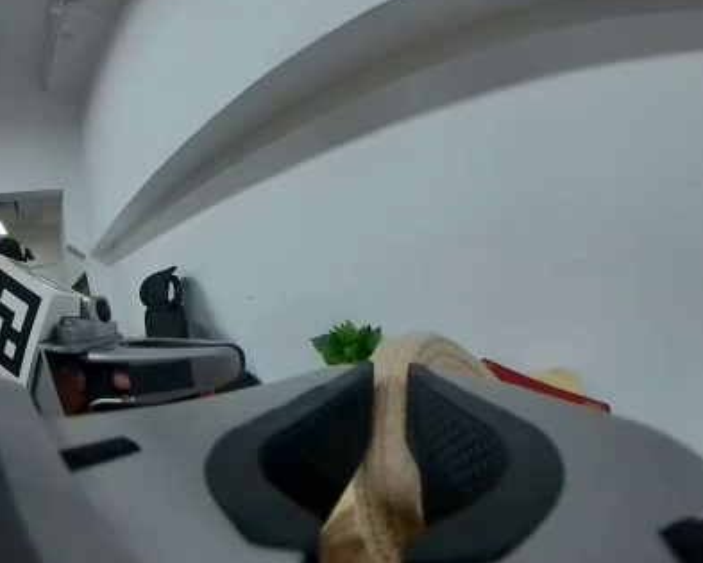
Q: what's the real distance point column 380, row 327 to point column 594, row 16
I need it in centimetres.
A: approx. 84.0 centimetres
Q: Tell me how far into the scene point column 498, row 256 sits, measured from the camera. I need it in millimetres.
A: approx. 481 millimetres
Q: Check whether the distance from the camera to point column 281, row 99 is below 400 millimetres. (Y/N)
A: N
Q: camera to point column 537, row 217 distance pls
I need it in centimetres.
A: approx. 42.0 centimetres
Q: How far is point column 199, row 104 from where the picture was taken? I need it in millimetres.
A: approx. 617 millimetres
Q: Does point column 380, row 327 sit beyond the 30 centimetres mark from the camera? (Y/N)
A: Y
